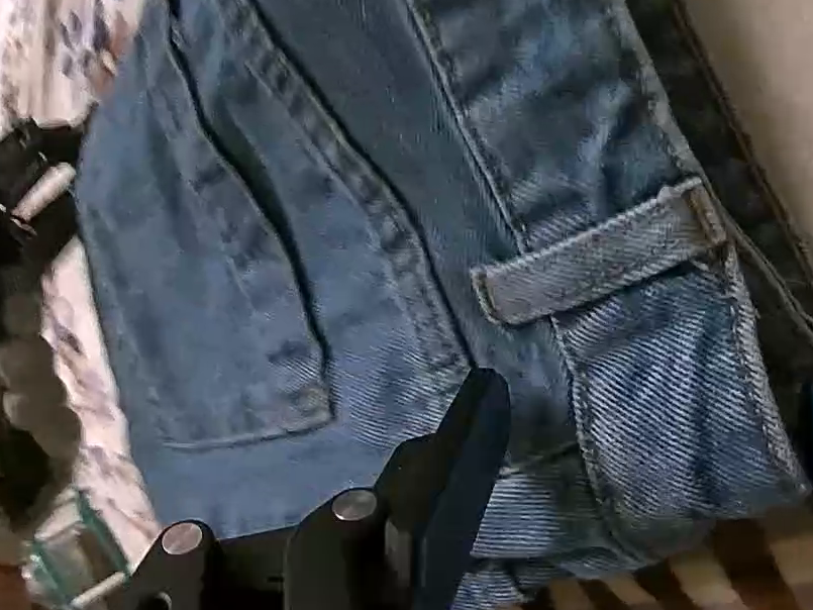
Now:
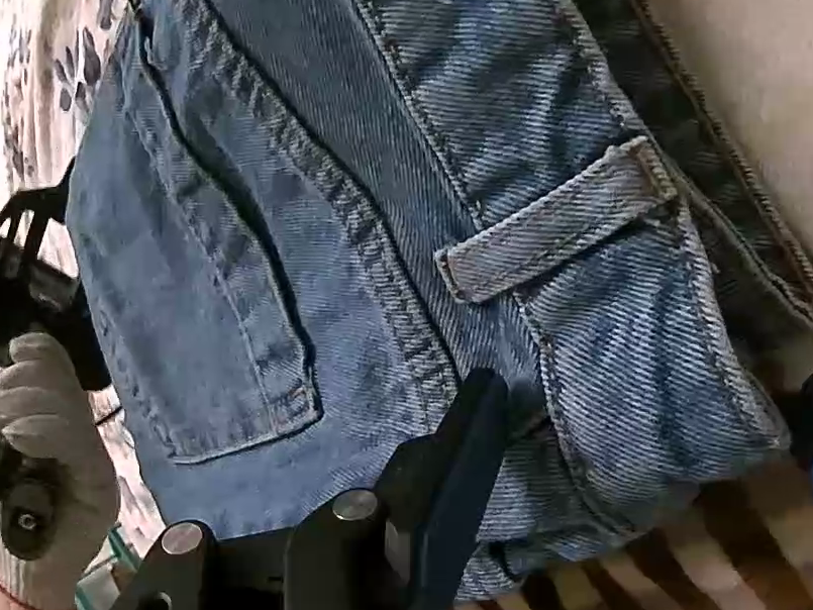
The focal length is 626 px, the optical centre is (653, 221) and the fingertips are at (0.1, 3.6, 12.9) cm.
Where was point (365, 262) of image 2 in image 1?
[395, 271]
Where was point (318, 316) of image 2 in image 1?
[339, 319]
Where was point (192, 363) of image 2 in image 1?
[197, 350]
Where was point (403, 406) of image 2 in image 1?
[423, 418]
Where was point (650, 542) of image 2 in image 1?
[660, 565]
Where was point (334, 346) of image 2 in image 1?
[354, 351]
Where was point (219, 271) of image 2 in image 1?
[234, 262]
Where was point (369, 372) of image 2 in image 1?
[389, 380]
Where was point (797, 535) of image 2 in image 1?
[798, 556]
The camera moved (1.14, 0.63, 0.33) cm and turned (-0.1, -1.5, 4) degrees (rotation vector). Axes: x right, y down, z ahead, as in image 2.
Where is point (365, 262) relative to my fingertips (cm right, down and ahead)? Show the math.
Match in image 1: (395, 271)
Lens distortion: too large to triangulate
Estimated depth ≈ 13.2 cm
Right of the camera ≈ -6.6 cm
Down from the camera ≈ 0.9 cm
Offset = (right, down, depth) − fingertips = (-6.6, 0.9, 13.2) − (0.1, 3.6, 12.9) = (-6.7, -2.7, 0.3) cm
Between the fingers? no
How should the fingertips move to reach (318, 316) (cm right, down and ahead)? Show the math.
Match in image 1: (339, 319)
Lens distortion: too large to triangulate
Estimated depth ≈ 14.4 cm
Right of the camera ≈ -8.7 cm
Down from the camera ≈ 2.5 cm
Offset = (right, down, depth) − fingertips = (-8.7, 2.5, 14.4) − (0.1, 3.6, 12.9) = (-8.8, -1.1, 1.5) cm
Between the fingers? no
